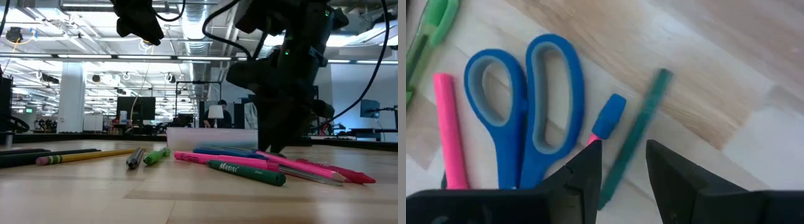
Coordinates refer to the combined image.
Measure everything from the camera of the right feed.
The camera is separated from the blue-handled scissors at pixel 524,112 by 12 centimetres.
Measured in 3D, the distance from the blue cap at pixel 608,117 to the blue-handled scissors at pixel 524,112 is 5 centimetres.
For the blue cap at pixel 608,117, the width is 1 centimetre.
